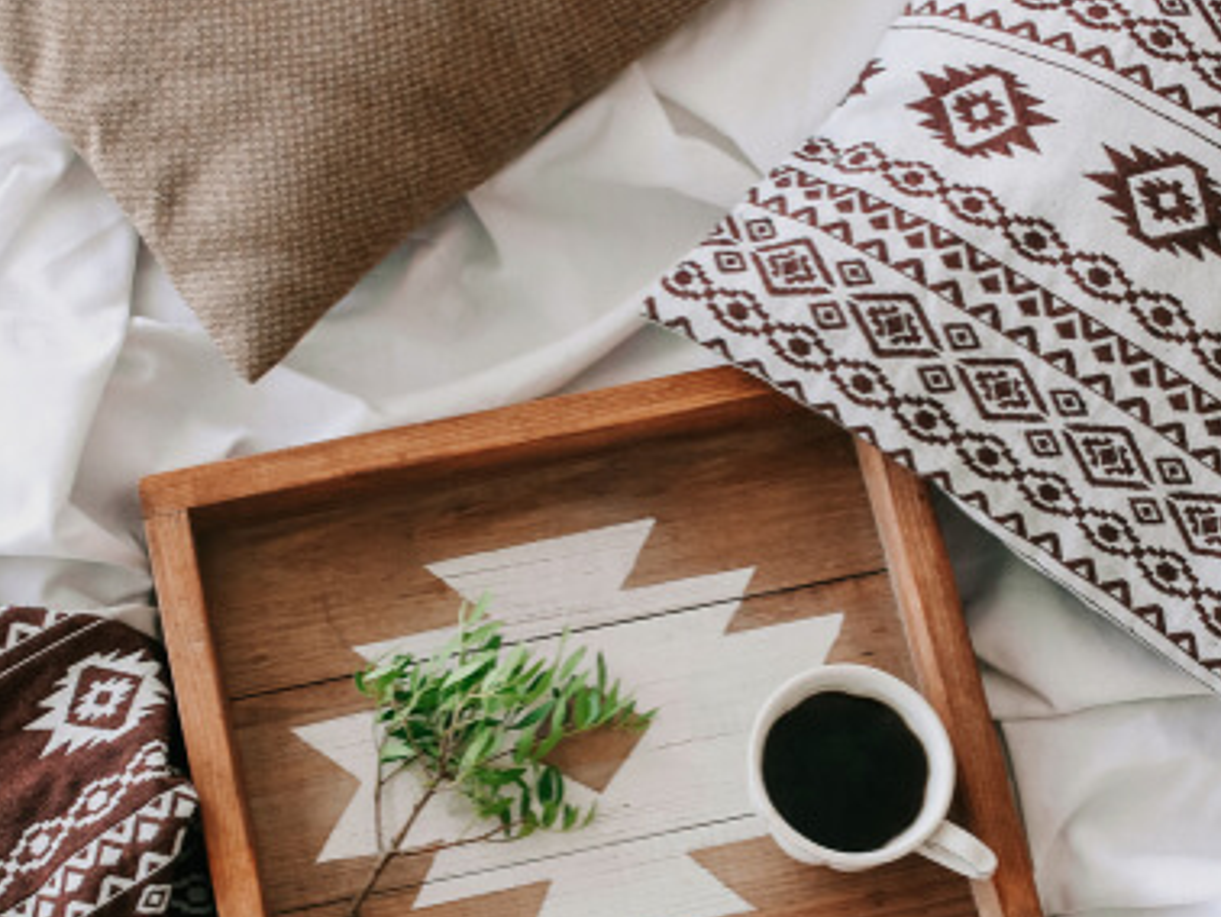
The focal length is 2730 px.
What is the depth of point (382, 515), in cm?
119.6
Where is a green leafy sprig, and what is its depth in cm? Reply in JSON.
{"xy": [486, 731], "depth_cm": 114.0}
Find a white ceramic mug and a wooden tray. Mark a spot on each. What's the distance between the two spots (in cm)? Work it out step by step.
White ceramic mug: pixel (931, 802), depth ~ 112.0 cm
Wooden tray: pixel (673, 828), depth ~ 116.6 cm
Difference across the image ~ 10.6 cm
Depth difference = 116.6 - 112.0 = 4.6 cm
Distance = sqrt(difference across the image**2 + depth difference**2) = sqrt(10.6**2 + 4.6**2) = 11.6 cm
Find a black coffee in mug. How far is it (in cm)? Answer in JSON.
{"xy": [844, 770], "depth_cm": 113.9}
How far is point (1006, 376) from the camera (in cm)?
113.3
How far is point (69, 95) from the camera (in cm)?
116.5
